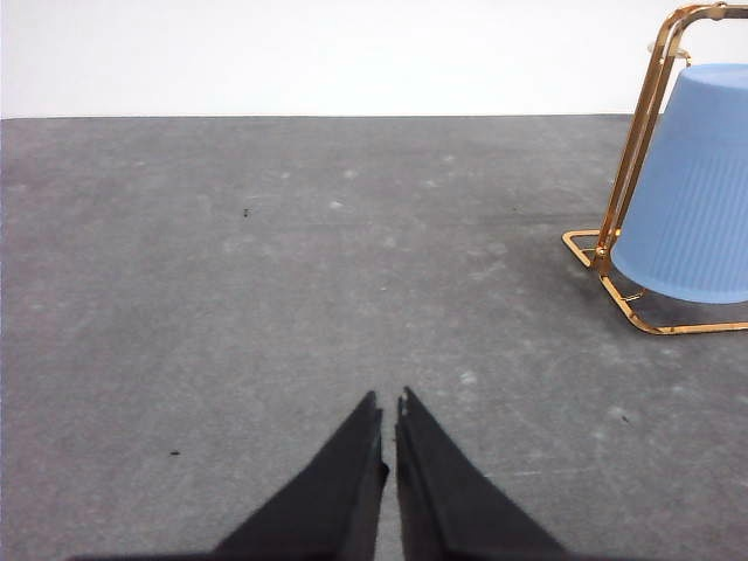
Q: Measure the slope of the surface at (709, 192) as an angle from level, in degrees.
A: 86
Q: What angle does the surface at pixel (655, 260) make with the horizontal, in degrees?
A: 82
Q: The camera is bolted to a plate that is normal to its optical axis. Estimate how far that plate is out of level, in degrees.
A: 56
